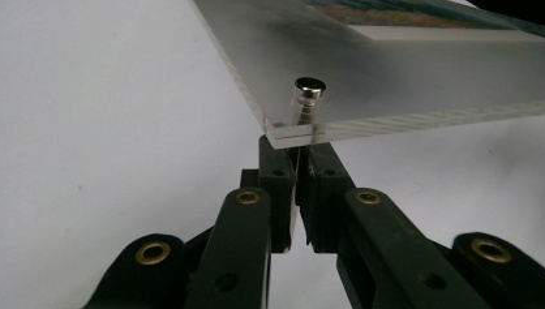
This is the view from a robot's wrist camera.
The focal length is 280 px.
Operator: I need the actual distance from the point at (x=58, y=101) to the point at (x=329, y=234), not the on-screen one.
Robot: 196 mm
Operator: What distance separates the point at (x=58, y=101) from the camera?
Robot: Estimated at 184 mm.
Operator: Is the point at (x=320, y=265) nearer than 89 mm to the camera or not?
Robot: no
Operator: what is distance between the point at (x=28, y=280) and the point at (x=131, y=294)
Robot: Around 121 mm.
